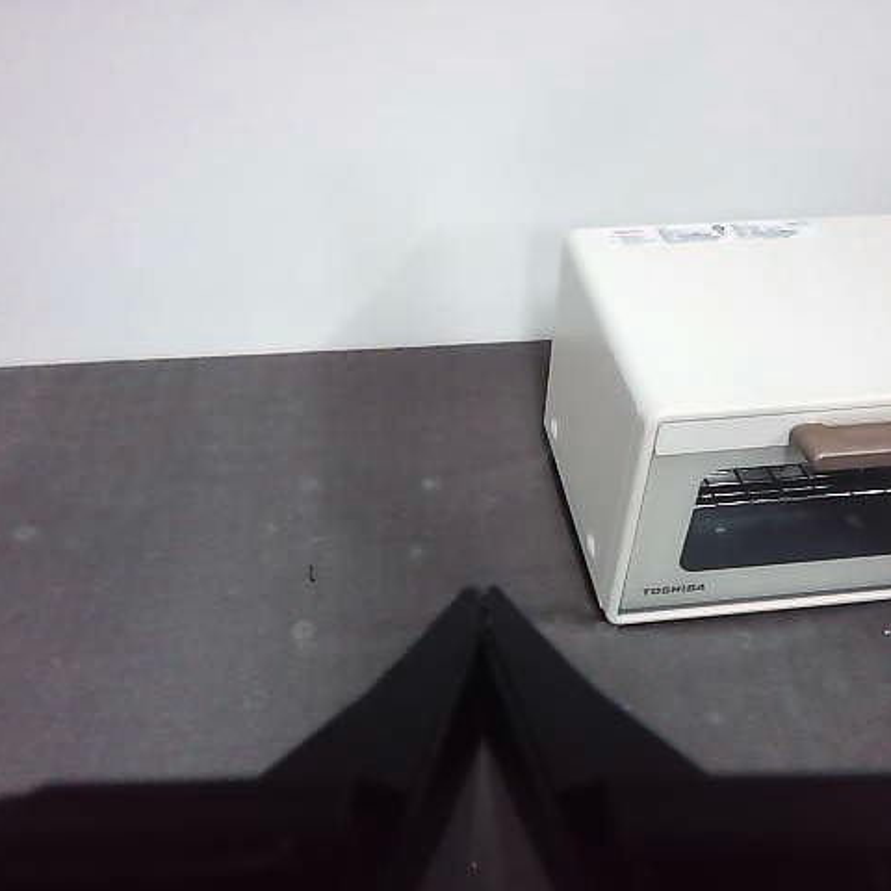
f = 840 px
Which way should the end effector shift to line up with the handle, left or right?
right
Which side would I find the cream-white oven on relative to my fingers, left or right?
right
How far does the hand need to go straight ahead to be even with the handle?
310 millimetres
